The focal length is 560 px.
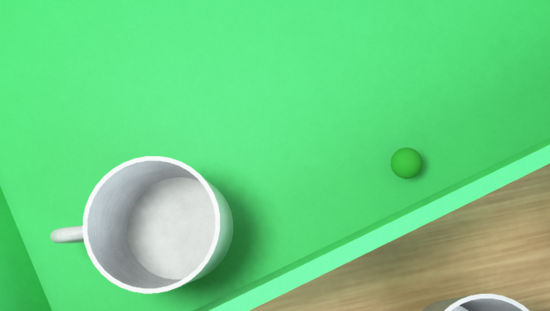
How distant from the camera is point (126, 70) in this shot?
1.633 feet

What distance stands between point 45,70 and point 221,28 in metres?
0.159

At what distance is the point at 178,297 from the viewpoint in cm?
46.6

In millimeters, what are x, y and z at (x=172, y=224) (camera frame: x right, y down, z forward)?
(-86, 58, 472)

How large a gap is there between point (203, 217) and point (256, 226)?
0.150 feet

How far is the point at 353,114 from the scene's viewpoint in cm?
48.9

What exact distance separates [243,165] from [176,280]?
0.364 feet

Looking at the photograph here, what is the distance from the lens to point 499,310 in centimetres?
40.6

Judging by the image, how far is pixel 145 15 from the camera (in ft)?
1.658

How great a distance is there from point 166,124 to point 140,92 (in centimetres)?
3.7

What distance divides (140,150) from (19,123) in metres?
0.108

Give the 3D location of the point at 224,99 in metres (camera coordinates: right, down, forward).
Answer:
(-0.045, -0.049, 0.492)

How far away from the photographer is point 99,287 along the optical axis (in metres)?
0.468

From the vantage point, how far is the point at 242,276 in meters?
0.468

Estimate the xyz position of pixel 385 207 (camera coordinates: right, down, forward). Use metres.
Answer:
(0.095, 0.045, 0.475)

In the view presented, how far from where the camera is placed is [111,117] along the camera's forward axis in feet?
1.611

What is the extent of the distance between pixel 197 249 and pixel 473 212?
0.783ft

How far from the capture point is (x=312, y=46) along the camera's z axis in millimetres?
499
